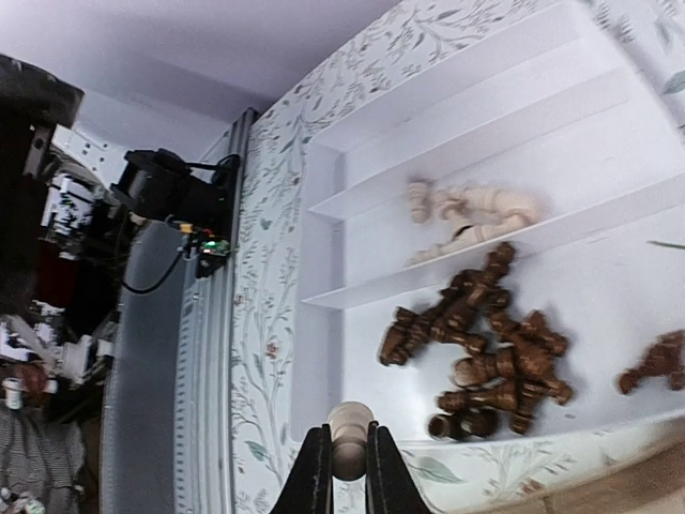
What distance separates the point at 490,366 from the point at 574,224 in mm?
86

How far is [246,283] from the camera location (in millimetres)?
393

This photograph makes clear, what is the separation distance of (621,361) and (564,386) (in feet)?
0.11

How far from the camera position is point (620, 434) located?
0.410ft

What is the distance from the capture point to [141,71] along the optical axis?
0.51 meters

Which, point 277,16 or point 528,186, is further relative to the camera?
point 277,16

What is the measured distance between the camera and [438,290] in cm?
22.5

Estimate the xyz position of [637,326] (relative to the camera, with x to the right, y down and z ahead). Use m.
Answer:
(0.144, 0.035, 0.137)

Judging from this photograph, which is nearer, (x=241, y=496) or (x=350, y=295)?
(x=350, y=295)

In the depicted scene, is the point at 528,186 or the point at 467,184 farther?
the point at 467,184

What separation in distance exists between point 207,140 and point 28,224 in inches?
22.18

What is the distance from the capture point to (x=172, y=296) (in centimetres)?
53.5

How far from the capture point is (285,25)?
478 mm

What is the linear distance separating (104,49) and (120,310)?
591mm

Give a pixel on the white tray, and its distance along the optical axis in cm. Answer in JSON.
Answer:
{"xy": [321, 354], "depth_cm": 26.3}

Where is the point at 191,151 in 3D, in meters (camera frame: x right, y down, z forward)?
(-0.310, -0.209, 0.677)

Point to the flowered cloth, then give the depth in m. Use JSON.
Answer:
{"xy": [263, 354], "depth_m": 0.326}

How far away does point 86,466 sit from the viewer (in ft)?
2.23

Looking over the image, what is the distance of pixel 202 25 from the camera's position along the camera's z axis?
1.503 feet
